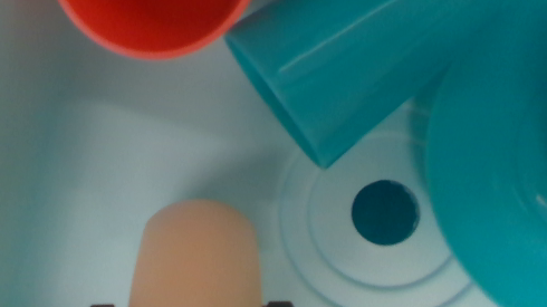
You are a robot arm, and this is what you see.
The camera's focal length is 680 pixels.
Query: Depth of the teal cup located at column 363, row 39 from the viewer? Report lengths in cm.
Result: 15.6 centimeters
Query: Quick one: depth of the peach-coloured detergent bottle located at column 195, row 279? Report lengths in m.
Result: 0.137 meters
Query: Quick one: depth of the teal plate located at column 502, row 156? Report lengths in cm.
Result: 17.4 centimeters
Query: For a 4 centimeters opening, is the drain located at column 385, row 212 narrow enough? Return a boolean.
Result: True
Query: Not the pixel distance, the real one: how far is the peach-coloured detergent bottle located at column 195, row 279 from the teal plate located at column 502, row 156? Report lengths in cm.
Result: 8.9 centimeters
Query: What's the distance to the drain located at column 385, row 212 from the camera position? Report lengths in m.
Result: 0.190 meters
